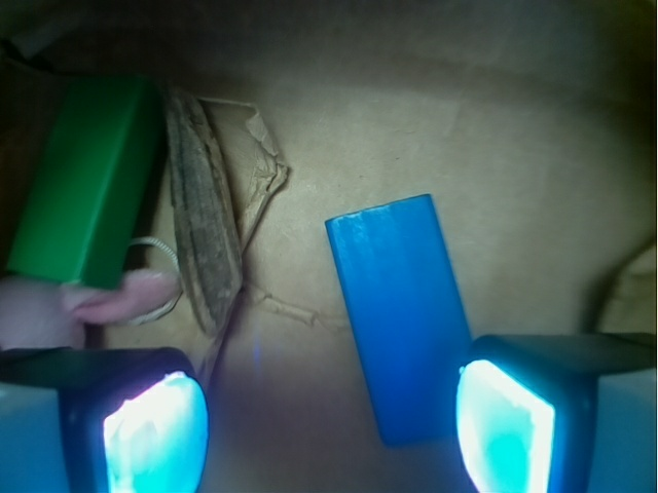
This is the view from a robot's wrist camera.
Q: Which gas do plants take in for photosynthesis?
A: Carbon dioxide
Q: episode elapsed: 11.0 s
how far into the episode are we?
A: 11.0 s
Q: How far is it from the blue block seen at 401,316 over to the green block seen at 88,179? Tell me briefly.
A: roughly 0.092 metres
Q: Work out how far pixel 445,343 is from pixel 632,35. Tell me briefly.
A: I'd say 0.096 metres.
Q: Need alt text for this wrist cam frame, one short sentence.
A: Wrist camera view of a blue block and a green block on crumpled brown paper, with glowing gripper fingers at the bottom.
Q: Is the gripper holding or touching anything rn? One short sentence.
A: The gripper is open and doesn't appear to be holding anything.
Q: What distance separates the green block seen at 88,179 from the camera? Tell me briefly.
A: 0.090 metres or so.
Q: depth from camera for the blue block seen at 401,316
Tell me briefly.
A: The camera is 0.086 metres from the blue block seen at 401,316.
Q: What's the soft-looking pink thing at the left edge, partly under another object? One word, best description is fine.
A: Plush
